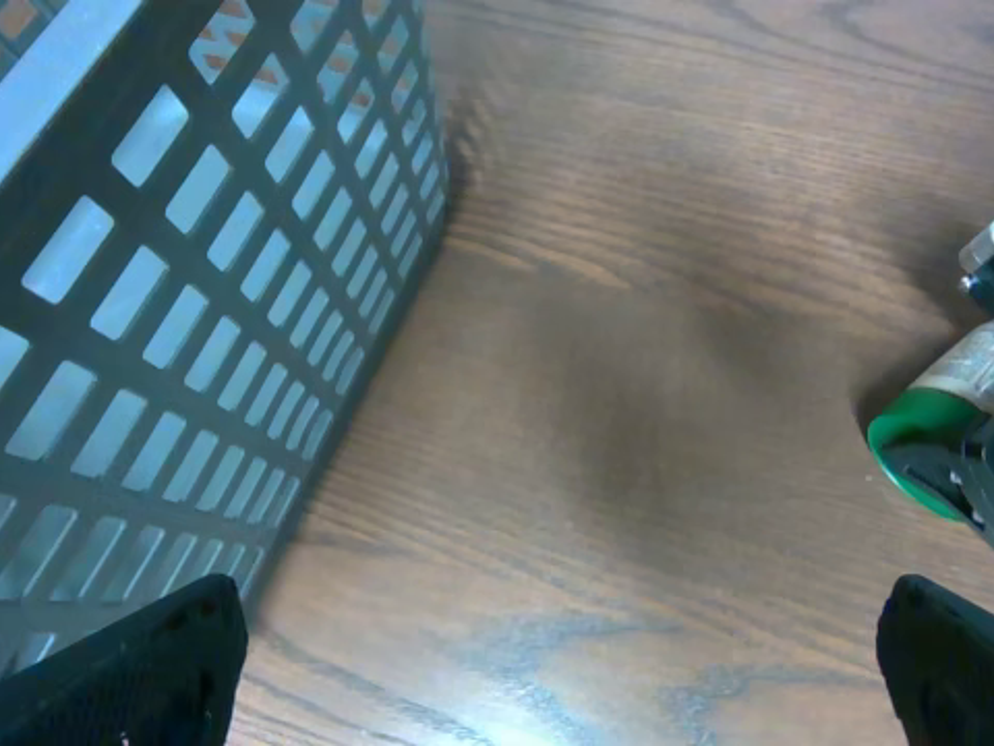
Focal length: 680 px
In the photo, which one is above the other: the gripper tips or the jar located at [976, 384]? The jar located at [976, 384].
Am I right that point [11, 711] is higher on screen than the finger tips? No.
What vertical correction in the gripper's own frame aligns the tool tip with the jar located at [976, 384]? Down 2.1 inches.
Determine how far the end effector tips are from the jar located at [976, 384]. Approximately 10.0 inches.
